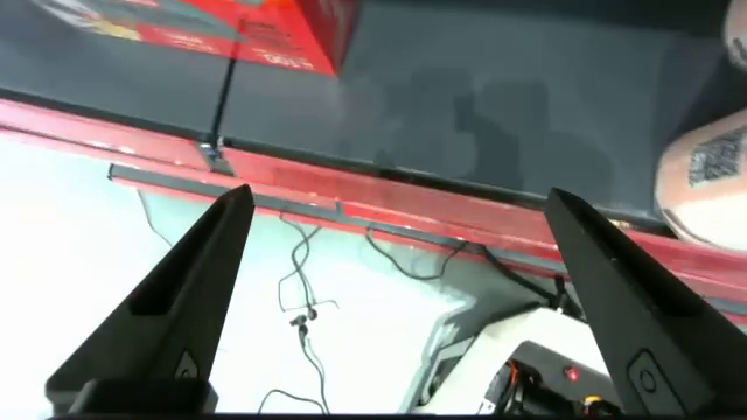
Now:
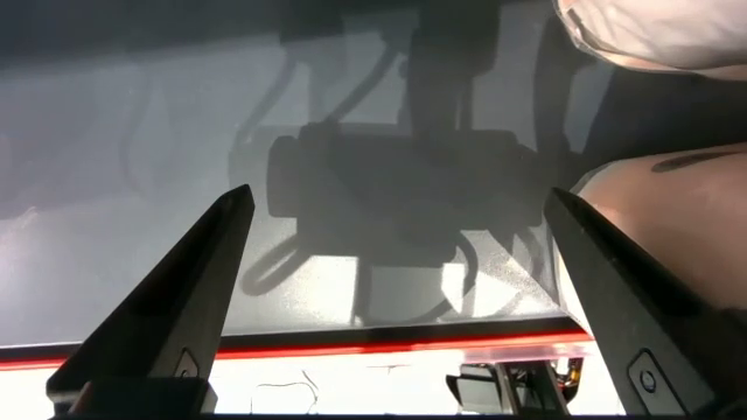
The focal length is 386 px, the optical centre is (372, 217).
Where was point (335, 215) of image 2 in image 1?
[546, 124]
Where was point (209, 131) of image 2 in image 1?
[485, 59]
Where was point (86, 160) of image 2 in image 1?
[408, 57]
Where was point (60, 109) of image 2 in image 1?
[405, 28]
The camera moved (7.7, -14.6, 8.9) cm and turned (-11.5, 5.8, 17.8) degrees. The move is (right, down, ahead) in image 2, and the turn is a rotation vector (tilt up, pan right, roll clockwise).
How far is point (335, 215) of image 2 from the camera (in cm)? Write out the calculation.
In image 1: (546, 124)
Lens distortion: small
With the camera's turn undone = (546, 124) rotated by (11.5, -5.8, -17.8) degrees = (464, -4)
Parallax in y = -4 - 215 = -219 px
Pixels from centre = -4 - 217 = -221 px
Depth = (focal length * move down - pixels from centre * move ahead) / parallax = (386 * (-14.6) - (-221) * 8.9) / (-219) = (-5635.6 - (-1966.9)) / (-219) = -3668.7 / (-219) = 16.8 cm
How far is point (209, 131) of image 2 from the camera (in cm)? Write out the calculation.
In image 1: (485, 59)
Lens distortion: small
With the camera's turn undone = (485, 59) rotated by (11.5, -5.8, -17.8) degrees = (384, -61)
Parallax in y = -61 - 131 = -192 px
Pixels from centre = -61 - 217 = -278 px
Depth = (focal length * move down - pixels from centre * move ahead) / parallax = (386 * (-14.6) - (-278) * 8.9) / (-192) = (-5635.6 - (-2474.2)) / (-192) = -3161.4 / (-192) = 16.5 cm
